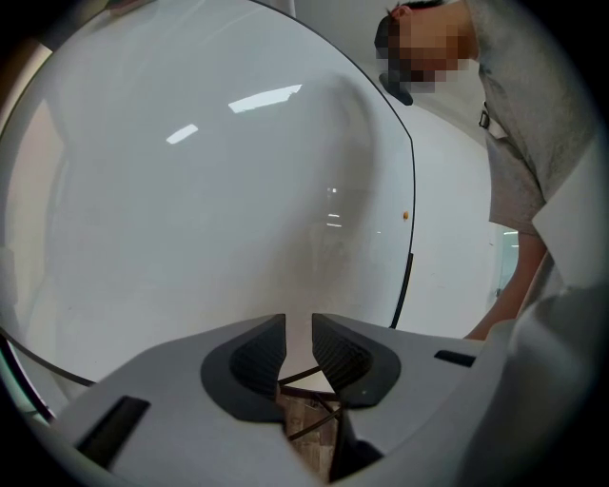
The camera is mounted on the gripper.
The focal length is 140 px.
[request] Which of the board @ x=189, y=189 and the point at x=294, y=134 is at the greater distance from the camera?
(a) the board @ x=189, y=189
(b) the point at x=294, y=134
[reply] (b)
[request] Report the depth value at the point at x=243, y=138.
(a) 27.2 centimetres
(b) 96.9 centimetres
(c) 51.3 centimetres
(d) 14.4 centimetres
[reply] (d)
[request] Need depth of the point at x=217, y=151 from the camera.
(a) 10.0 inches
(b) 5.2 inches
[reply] (b)
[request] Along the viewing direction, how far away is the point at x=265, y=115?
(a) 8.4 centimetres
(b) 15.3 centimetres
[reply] (b)
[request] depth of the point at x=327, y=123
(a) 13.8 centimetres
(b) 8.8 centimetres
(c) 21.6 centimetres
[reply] (c)
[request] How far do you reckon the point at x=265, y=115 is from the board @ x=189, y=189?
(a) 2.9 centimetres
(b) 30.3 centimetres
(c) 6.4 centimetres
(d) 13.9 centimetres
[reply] (d)
